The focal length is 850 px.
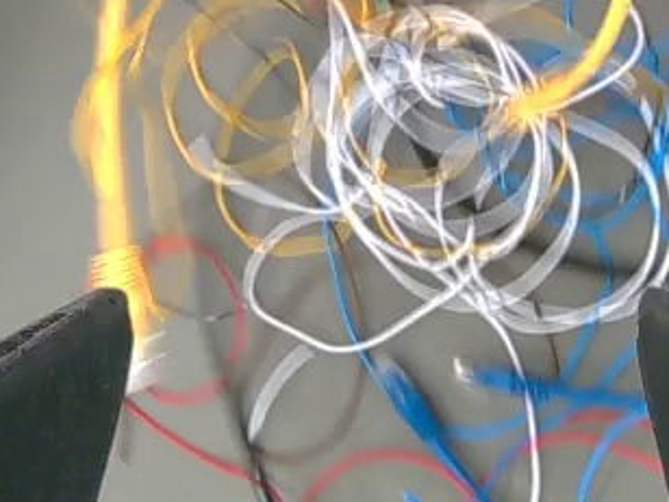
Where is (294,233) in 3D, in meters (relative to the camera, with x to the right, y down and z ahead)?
(-0.020, -0.010, 0.442)

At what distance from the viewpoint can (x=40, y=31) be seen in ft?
1.767

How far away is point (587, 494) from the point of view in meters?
0.366

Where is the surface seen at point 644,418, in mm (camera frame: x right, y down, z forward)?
(133, 72, 361)

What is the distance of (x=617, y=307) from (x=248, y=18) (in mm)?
260

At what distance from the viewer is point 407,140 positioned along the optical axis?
1.395ft

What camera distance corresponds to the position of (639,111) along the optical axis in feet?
1.265

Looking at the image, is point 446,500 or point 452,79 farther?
point 452,79

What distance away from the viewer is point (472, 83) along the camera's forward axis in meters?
0.415

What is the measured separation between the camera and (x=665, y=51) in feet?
1.277

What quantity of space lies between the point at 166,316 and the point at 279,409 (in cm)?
8.3

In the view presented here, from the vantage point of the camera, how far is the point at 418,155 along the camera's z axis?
42.2 centimetres

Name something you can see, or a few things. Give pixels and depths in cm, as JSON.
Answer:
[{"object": "white coil", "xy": [448, 142], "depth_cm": 41.7}]

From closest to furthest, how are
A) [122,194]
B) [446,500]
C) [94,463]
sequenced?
[94,463]
[446,500]
[122,194]

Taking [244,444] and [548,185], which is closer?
[548,185]

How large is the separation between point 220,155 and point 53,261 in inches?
4.56

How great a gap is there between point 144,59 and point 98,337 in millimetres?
395

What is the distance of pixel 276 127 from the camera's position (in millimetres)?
460
